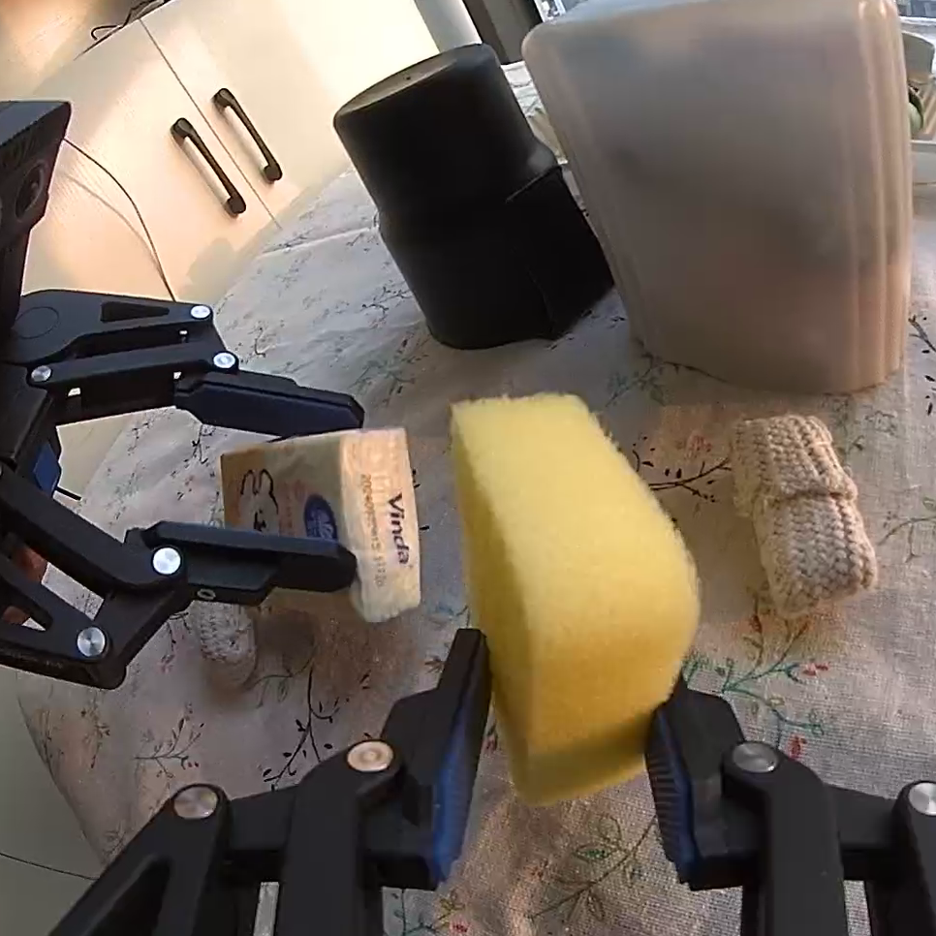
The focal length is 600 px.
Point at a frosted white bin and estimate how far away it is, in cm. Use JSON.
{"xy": [742, 193], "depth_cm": 13.6}
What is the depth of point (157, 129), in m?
0.397
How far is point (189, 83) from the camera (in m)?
0.406
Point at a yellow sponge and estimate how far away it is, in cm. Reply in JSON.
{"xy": [577, 590], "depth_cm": 8.2}
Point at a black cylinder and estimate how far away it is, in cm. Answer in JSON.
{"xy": [461, 193], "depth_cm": 19.5}
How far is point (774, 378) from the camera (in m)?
0.182
